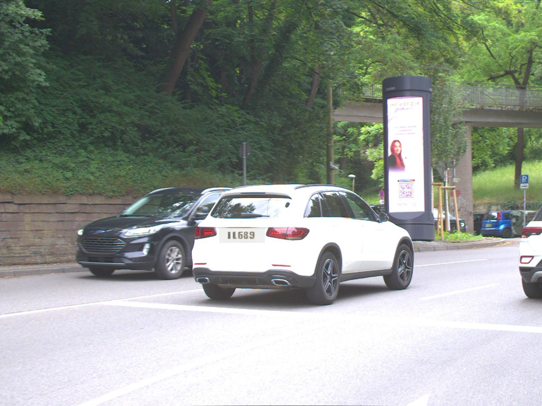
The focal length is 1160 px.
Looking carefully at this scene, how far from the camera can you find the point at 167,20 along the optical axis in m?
38.9

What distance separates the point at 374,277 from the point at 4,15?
12.3m

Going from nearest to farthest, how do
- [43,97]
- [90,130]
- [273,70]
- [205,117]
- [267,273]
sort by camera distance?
1. [267,273]
2. [43,97]
3. [90,130]
4. [205,117]
5. [273,70]

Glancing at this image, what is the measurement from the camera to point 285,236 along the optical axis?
48.6 feet

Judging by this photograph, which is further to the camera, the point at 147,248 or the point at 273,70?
the point at 273,70

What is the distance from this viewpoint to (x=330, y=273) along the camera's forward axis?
1543 cm

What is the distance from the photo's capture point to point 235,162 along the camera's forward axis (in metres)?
32.1

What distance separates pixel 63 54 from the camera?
29.7m

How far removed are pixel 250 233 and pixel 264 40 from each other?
22357 mm

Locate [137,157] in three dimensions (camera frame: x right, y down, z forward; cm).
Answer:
(-330, -112, 2877)

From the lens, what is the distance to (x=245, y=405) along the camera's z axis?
330 inches

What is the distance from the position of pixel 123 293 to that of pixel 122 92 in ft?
40.4

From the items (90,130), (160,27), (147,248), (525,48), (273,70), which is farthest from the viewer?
(525,48)

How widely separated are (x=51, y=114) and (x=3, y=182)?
9.24ft

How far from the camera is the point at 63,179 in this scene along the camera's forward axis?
1032 inches

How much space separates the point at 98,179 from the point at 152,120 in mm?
3251

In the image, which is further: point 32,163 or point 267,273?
point 32,163

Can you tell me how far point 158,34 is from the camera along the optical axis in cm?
3606

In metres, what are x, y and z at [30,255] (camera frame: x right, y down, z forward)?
(-5.19, 1.13, 25.09)

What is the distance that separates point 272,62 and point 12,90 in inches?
435

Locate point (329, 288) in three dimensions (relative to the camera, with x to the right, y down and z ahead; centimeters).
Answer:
(78, 114, 1549)

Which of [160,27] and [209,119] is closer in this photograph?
[209,119]

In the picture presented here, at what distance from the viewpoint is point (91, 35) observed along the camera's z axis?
28.7m
